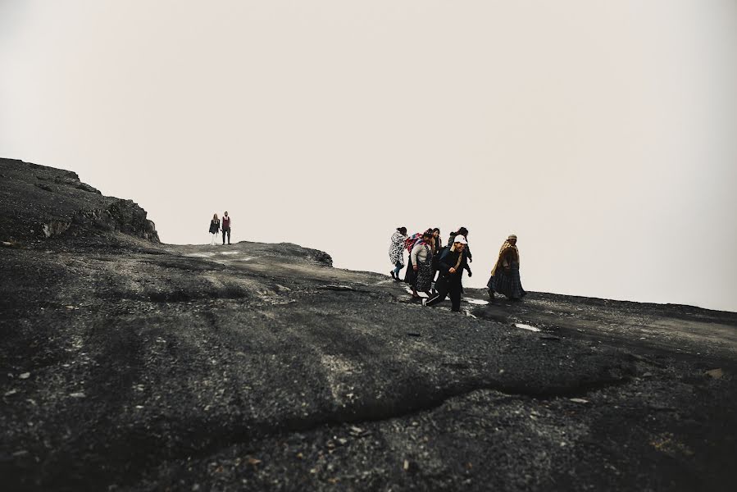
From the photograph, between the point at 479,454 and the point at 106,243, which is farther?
the point at 106,243

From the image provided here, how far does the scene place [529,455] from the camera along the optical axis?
176 inches

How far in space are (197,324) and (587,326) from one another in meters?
9.97

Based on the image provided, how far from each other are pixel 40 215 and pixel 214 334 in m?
11.4

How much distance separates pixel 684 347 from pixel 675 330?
196 centimetres

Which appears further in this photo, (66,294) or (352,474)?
(66,294)

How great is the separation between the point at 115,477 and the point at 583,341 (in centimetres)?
902

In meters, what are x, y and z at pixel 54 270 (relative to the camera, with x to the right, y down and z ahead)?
(-7.65, 0.59, 9.12)

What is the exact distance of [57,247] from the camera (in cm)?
1257

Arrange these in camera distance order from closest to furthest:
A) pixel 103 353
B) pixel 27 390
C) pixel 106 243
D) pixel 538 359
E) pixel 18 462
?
1. pixel 18 462
2. pixel 27 390
3. pixel 103 353
4. pixel 538 359
5. pixel 106 243

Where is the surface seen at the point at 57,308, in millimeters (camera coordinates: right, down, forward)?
(-5995, 1210, 7223)

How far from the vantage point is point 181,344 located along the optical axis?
6.47 metres

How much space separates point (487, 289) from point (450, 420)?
12.0m

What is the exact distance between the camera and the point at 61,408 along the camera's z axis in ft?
14.6

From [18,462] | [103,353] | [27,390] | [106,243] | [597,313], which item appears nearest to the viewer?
[18,462]

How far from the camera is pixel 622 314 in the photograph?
12.2m

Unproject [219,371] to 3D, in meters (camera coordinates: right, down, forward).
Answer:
(-2.27, 1.90, 5.70)

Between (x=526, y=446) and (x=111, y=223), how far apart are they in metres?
19.2

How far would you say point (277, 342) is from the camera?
6969mm

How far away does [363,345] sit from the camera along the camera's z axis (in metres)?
7.16

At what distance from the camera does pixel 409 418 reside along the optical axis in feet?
16.5

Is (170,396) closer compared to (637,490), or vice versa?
(637,490)

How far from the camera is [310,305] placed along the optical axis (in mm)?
10086
